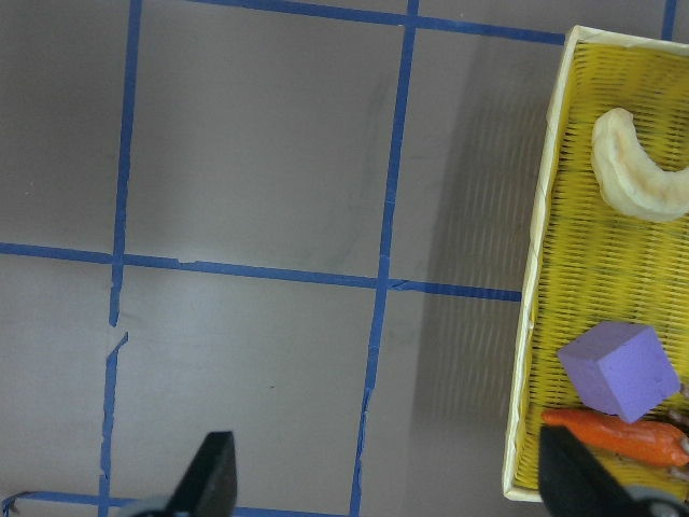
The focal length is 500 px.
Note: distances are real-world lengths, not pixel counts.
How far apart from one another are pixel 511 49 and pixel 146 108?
0.33 metres

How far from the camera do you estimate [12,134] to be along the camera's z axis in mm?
445

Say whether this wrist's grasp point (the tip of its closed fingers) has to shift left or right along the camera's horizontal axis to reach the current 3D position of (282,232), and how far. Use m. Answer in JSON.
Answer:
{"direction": "left", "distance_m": 0.071}

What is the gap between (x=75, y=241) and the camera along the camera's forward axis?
457 millimetres

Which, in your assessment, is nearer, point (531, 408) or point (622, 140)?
point (622, 140)

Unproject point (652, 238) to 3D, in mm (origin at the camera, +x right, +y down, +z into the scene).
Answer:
(288, -20, 467)

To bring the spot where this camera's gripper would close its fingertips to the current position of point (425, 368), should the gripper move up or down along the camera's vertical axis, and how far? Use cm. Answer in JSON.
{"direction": "down", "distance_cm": 4.6}

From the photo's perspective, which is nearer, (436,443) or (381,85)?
(381,85)

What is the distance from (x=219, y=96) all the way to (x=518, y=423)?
15.09 inches

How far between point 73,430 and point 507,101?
1.674 feet

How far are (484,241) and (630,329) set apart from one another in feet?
0.47

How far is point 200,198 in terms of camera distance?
1.495 ft

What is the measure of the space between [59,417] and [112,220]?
196 millimetres

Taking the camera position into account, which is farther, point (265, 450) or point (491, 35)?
point (265, 450)

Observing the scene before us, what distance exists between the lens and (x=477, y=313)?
1.558 ft

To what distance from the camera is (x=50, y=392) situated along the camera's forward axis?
47.1 cm

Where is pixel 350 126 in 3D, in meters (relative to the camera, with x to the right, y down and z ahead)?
(0.004, -0.121, 0.453)

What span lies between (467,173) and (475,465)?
0.930ft

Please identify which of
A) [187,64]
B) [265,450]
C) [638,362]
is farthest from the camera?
[265,450]

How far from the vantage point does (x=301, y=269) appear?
1.526ft

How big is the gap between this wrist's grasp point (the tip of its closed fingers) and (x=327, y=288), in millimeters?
310

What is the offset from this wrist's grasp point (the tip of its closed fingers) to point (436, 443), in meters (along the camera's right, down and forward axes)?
(0.076, 0.120, 0.326)

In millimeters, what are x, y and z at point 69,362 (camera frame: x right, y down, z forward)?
(-260, 96, 469)

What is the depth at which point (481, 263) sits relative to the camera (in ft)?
1.54

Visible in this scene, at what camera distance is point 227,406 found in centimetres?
47.7

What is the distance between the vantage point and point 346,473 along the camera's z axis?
0.49 meters

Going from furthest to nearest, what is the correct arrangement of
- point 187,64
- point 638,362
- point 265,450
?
point 265,450 > point 187,64 > point 638,362
